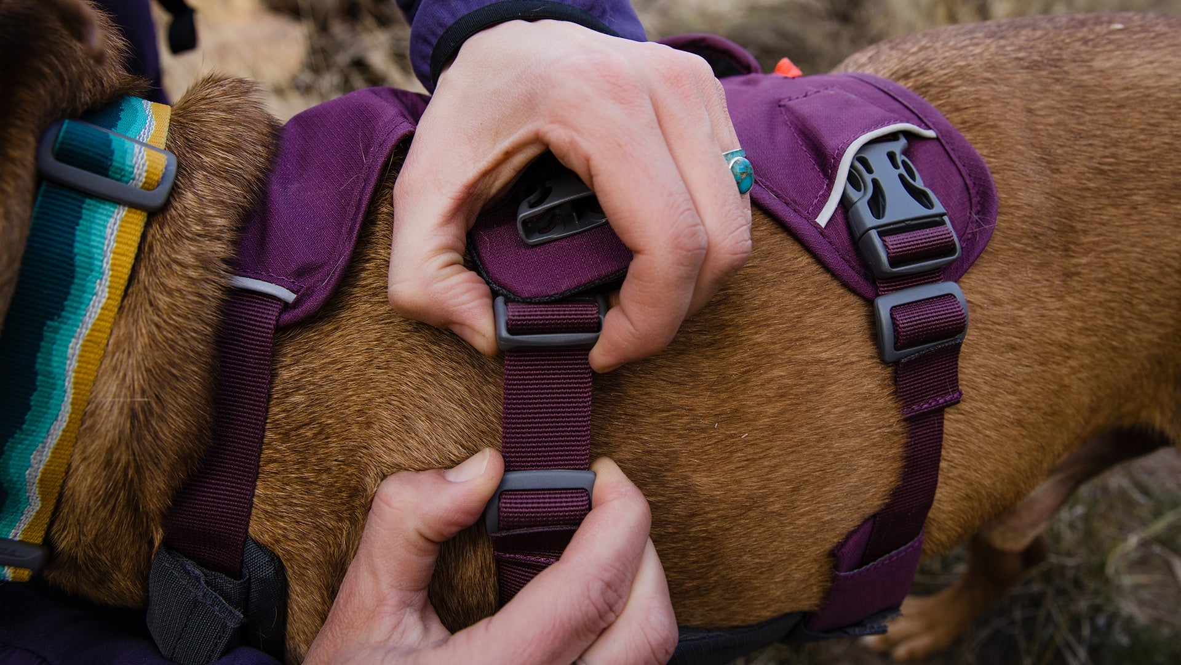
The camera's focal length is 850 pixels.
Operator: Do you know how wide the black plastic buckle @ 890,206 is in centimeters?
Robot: 3 cm
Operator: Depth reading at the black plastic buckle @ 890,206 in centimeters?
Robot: 28 cm
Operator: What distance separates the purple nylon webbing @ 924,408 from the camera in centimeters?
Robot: 29 cm
